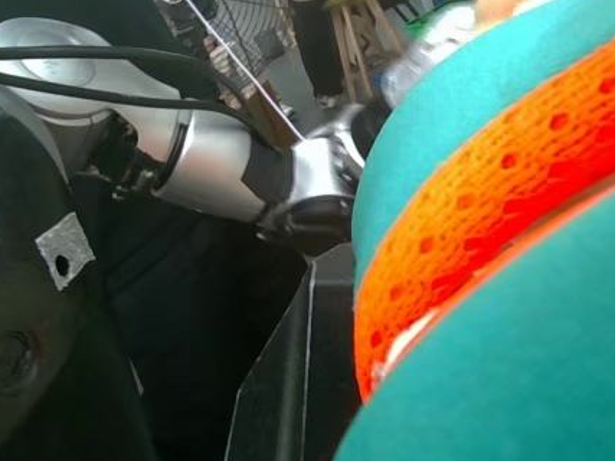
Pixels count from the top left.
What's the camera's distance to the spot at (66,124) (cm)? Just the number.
28.9
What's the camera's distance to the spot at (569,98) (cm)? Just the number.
5.7
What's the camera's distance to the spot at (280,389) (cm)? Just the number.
6.8
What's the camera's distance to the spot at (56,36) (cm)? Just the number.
30.4
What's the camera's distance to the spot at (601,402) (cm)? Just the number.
4.5
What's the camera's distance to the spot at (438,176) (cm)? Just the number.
6.2
